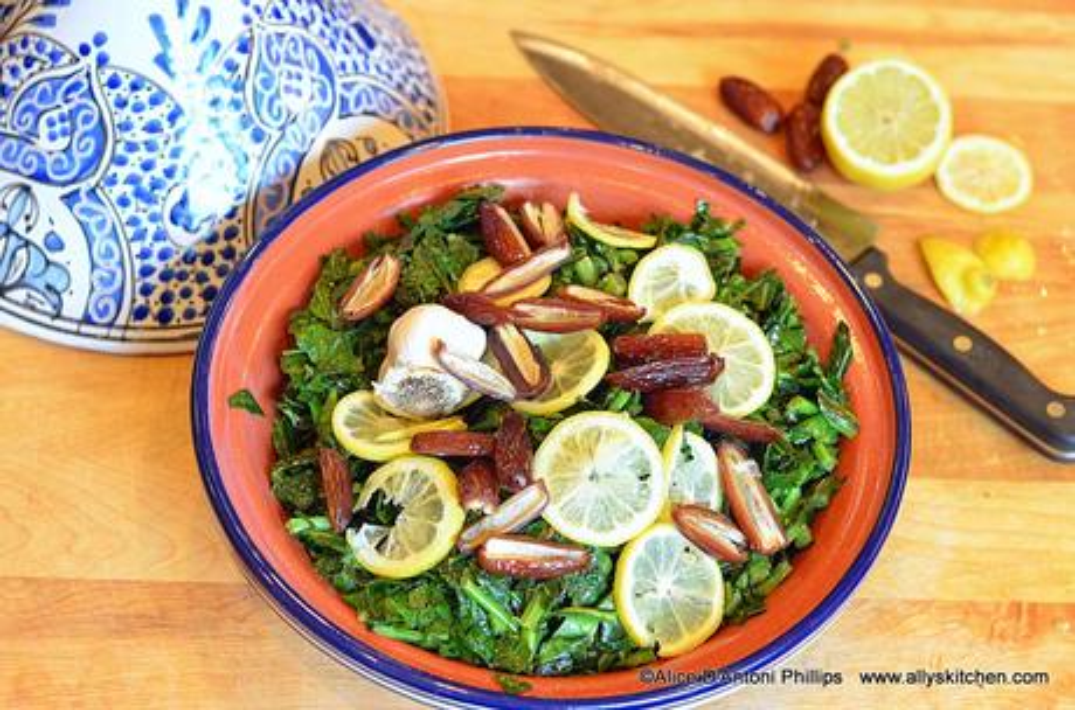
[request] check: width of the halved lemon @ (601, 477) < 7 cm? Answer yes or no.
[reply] Yes
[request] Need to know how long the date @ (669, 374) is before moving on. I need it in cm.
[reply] 4.2
